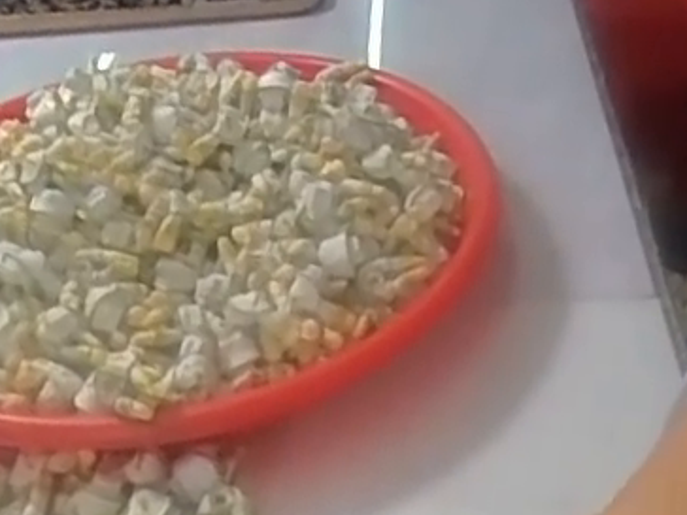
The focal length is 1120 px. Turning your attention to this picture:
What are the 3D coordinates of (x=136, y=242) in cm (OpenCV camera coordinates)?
(-8.7, -0.7, 47.5)

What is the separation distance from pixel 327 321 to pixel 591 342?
4.24 inches

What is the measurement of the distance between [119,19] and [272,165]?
0.975 ft

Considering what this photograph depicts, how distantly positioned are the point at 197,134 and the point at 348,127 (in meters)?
0.069

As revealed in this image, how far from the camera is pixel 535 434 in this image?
41.6 centimetres

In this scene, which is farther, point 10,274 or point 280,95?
point 280,95

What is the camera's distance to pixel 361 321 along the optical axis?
441mm

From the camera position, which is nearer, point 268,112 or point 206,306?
point 206,306

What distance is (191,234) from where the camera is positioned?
494 millimetres

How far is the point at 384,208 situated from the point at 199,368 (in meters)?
0.113

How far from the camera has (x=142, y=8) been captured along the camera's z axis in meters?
0.749

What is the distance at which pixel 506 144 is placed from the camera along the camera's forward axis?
0.581m

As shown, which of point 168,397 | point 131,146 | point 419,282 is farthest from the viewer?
point 131,146

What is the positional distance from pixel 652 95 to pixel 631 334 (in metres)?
1.092

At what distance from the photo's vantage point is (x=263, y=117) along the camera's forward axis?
20.34 inches

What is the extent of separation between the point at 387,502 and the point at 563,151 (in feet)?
0.800

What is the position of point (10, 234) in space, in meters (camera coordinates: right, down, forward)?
(-0.144, -0.010, 0.484)

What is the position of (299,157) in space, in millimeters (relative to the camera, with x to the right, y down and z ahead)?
(-19, -44, 489)

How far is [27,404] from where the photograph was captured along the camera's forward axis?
1.330ft

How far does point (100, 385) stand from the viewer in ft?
1.281

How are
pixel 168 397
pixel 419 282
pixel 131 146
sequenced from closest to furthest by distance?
pixel 168 397 < pixel 419 282 < pixel 131 146

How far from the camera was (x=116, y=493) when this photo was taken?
0.392m

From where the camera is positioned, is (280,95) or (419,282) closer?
(419,282)
